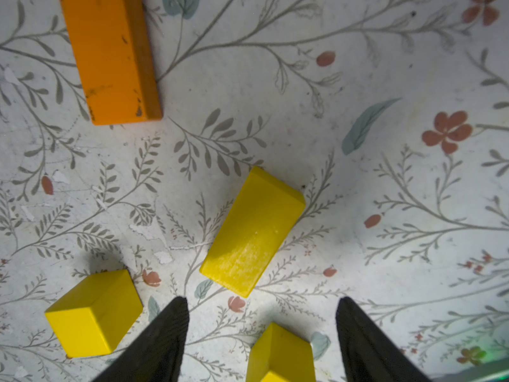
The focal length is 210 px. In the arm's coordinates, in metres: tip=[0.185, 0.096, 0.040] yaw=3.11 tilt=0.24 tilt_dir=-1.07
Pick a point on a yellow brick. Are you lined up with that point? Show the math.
Yellow brick: pixel (252, 231)
Where the gripper would land: (265, 279)
Error right in the image: about -0.006 m
Error up in the image: about 0.026 m
Image right, in the arm's axes = (cos(yaw), sin(yaw)) = (cos(3.11), sin(3.11)) = (-1.000, 0.032)
Image up, in the arm's axes = (-sin(yaw), cos(yaw)) = (-0.032, -1.000)
Move = error right * image right + error up * image up = -0.006 * (-1.000, 0.032) + 0.026 * (-0.032, -1.000) = (0.005, -0.026) m
Target = tip + move = (0.185, 0.096) + (0.005, -0.026) = (0.190, 0.070) m
Length of the move = sqrt(0.005^2 + (-0.026)^2) = 0.026 m
Lined up (within 0.02 m)? 0.026 >= 0.02, so no
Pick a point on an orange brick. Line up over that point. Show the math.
Orange brick: pixel (111, 59)
Where the gripper would land: (265, 279)
Error right in the image: about -0.066 m
Error up in the image: about 0.099 m
Image right, in the arm's axes = (cos(yaw), sin(yaw)) = (cos(3.11), sin(3.11)) = (-1.000, 0.032)
Image up, in the arm's axes = (-sin(yaw), cos(yaw)) = (-0.032, -1.000)
Move = error right * image right + error up * image up = -0.066 * (-1.000, 0.032) + 0.099 * (-0.032, -1.000) = (0.063, -0.101) m
Target = tip + move = (0.185, 0.096) + (0.063, -0.101) = (0.248, -0.005) m
Length of the move = sqrt(0.063^2 + (-0.101)^2) = 0.119 m
Lined up before moving (within 0.02 m)? 0.119 >= 0.02, so no
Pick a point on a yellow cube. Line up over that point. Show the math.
Yellow cube: pixel (281, 354)
Where the gripper would land: (265, 279)
Error right in the image: about 0.010 m
Error up in the image: about -0.044 m
Image right, in the arm's axes = (cos(yaw), sin(yaw)) = (cos(3.11), sin(3.11)) = (-1.000, 0.032)
Image up, in the arm's axes = (-sin(yaw), cos(yaw)) = (-0.032, -1.000)
Move = error right * image right + error up * image up = 0.010 * (-1.000, 0.032) + (-0.044) * (-0.032, -1.000) = (-0.009, 0.044) m
Target = tip + move = (0.185, 0.096) + (-0.009, 0.044) = (0.176, 0.140) m
Length of the move = sqrt((-0.009)^2 + 0.044^2) = 0.045 m
Lined up before moving (within 0.02 m)? 0.045 >= 0.02, so no
